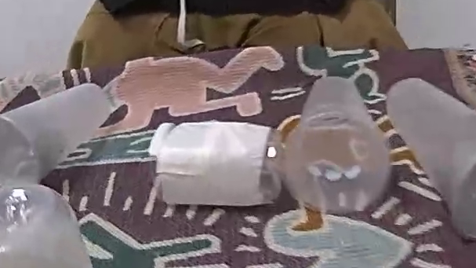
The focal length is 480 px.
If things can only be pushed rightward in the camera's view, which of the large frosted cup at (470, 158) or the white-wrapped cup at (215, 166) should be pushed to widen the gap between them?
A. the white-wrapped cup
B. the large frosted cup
B. the large frosted cup
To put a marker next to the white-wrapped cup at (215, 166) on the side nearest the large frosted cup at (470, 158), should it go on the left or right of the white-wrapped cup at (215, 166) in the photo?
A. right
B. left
A. right
